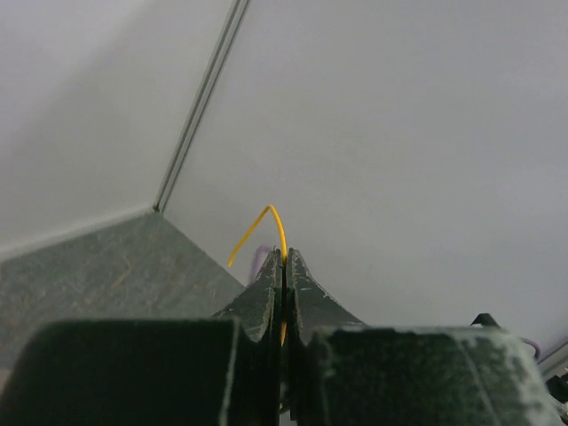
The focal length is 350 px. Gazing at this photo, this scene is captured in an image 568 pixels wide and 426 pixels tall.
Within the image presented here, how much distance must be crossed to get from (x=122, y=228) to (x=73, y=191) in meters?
0.17

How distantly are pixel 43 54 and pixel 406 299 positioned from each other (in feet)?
2.83

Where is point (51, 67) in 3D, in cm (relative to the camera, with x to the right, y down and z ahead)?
(-39.4, -24.4, 57.1)

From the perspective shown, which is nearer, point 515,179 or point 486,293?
point 515,179

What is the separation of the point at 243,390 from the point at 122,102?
2.677 ft

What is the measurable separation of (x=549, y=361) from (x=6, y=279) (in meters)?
1.11

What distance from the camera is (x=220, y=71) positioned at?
0.89 meters

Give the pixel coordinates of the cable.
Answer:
(283,234)

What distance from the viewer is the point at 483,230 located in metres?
0.72

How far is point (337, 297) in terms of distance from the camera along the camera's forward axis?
0.91 meters

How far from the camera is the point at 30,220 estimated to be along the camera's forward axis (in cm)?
72.9

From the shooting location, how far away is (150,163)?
941mm

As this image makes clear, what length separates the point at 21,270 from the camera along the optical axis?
692 mm

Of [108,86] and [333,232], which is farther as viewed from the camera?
[333,232]

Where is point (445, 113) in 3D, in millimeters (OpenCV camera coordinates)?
(315, -204, 700)

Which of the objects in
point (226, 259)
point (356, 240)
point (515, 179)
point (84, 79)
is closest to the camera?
point (84, 79)

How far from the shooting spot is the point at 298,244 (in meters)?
0.92

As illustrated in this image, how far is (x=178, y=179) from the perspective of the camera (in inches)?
40.98
